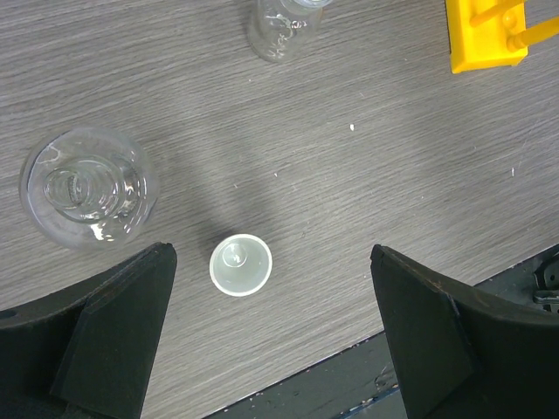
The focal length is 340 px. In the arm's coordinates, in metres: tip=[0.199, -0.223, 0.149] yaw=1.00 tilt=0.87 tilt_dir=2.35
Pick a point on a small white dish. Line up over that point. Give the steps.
Small white dish: pixel (240, 264)
Spot straight below the gripper: (237, 232)
Offset right in the image ≈ 0.004 m
Offset up in the image ≈ -0.026 m
Image right, in the arm's axes = (cos(yaw), sin(yaw)) = (cos(1.00), sin(1.00)) = (0.540, 0.841)
Image up, in the arm's axes = (-sin(yaw), cos(yaw)) = (-0.841, 0.540)
Move = offset right × image right + offset up × image up = 0.004 × (0.540, 0.841) + (-0.026) × (-0.841, 0.540) = (0.024, -0.011) m
New position = tip + move = (0.199, -0.223) + (0.024, -0.011) = (0.223, -0.234) m
Length of the move = √(0.024² + (-0.011)²) = 0.026 m
Lined up to begin with (within 0.02 m)? 0.026 ≥ 0.02, so no
